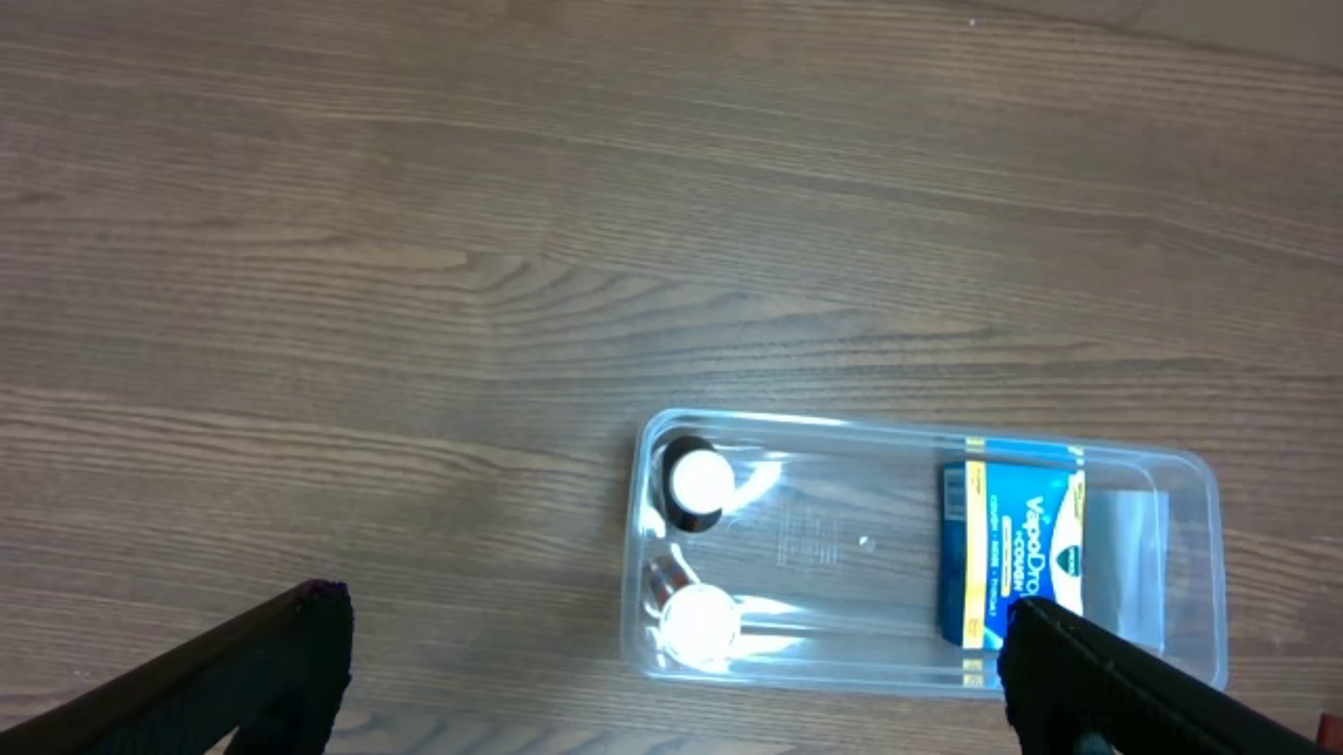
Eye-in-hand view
The white cap at [701, 472] measures 30 millimetres across.
The camera is separated from the white cap at [701, 472] by 321 millimetres.
